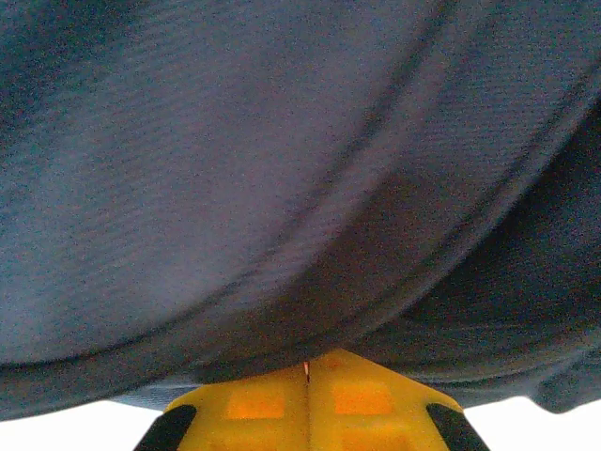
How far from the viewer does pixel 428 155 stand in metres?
0.063

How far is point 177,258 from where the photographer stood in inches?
2.31

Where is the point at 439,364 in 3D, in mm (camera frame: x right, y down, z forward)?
(34, 33, 90)

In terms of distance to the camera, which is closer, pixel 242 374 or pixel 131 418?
pixel 242 374

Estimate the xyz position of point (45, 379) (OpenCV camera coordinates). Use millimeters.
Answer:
(-43, 25, 62)

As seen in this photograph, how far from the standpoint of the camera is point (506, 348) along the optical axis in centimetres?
8.8

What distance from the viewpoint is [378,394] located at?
0.068 meters

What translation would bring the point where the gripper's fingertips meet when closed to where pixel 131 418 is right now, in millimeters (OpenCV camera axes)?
(-69, 41, 54)

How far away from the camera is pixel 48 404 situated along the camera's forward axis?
63 millimetres

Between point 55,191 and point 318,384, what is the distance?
5.5 cm

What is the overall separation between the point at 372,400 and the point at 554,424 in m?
0.111

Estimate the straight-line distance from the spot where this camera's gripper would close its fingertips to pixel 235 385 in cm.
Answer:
2.7

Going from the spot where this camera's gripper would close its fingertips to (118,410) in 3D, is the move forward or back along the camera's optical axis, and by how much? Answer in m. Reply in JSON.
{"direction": "forward", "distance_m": 0.054}

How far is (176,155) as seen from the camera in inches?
2.12

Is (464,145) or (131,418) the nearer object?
(464,145)

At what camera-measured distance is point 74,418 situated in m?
0.149

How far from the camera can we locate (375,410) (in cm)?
6.5

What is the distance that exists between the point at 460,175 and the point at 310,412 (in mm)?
48

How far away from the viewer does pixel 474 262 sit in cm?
9.3

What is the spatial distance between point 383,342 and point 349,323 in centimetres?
2.3

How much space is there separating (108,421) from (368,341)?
121 millimetres

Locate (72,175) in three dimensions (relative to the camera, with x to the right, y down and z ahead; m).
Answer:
(-0.033, -0.008, 0.054)

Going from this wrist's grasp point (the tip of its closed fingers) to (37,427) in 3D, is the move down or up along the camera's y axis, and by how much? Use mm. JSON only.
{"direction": "down", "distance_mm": 47}
